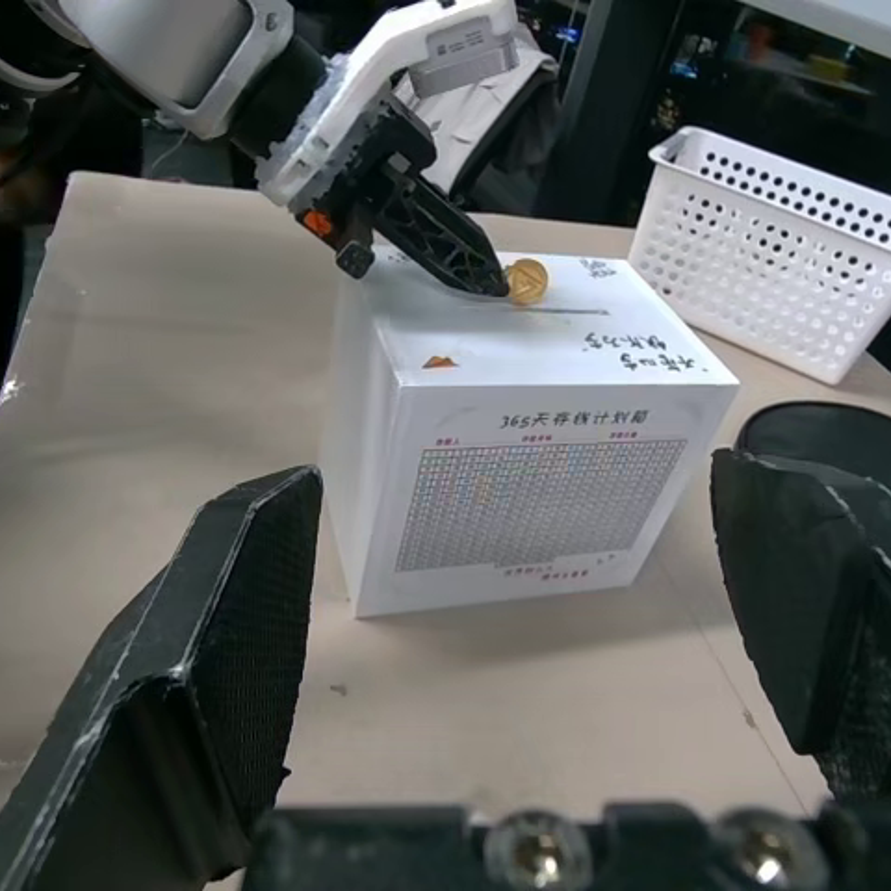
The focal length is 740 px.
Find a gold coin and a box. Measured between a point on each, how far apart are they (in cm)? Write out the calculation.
Gold coin: at (526, 273), depth: about 34.4 cm
Box: at (513, 450), depth: about 31.5 cm
Offset across the image: about 8.3 cm
Depth offset = 34.4 - 31.5 = 2.9 cm
Total distance = sqrt(offset across the image^2 + depth offset^2) = sqrt(8.3^2 + 2.9^2) = 8.8 cm
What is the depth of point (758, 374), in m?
0.615
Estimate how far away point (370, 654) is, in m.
0.354
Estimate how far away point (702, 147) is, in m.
0.732
